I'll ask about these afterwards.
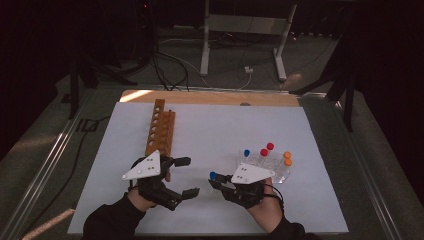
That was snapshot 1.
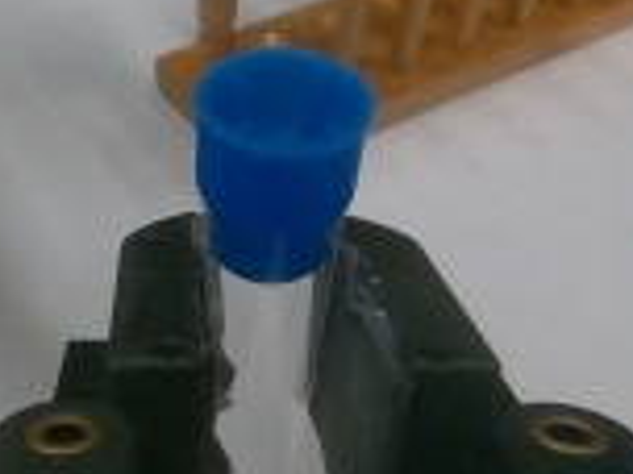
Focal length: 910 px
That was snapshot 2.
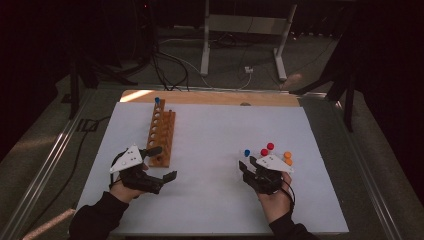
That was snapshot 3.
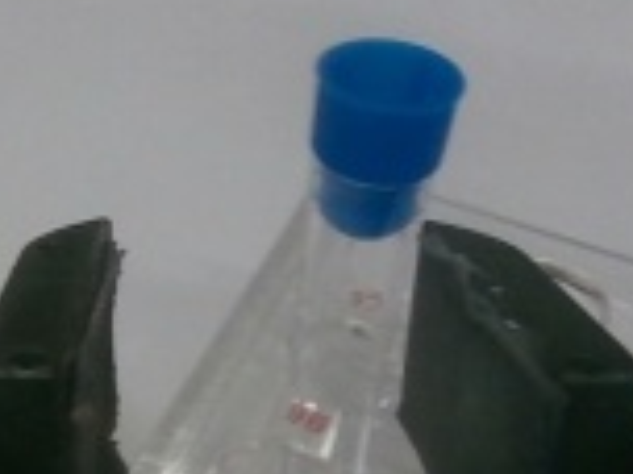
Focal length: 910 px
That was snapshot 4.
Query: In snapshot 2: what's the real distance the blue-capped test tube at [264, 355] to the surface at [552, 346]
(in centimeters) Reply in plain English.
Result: The distance is about 21.4 centimeters.
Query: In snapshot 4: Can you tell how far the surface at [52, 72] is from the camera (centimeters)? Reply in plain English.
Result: 29.0 centimeters or so.
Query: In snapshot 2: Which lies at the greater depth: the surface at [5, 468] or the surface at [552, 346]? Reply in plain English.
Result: The surface at [552, 346], by depth.
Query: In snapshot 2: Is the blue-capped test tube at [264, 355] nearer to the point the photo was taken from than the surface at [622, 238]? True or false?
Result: True.
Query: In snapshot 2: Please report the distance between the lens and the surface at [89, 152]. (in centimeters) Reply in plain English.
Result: Roughly 32.5 centimeters.
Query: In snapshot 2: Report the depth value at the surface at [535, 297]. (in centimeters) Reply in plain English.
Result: Around 29.7 centimeters.
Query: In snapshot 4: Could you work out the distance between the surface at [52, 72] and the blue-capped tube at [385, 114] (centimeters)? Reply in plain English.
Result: Estimated: 21.6 centimeters.
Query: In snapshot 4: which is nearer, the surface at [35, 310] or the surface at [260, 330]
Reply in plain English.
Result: The surface at [35, 310], I think.
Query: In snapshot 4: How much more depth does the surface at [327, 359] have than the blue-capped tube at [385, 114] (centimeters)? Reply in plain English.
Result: Around 3.2 centimeters, I think.
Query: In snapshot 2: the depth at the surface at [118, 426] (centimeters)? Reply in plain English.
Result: 7.0 centimeters.
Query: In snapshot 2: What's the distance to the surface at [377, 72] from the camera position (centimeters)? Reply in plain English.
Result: 34.8 centimeters or so.
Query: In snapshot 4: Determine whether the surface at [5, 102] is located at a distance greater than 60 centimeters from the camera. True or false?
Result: False.
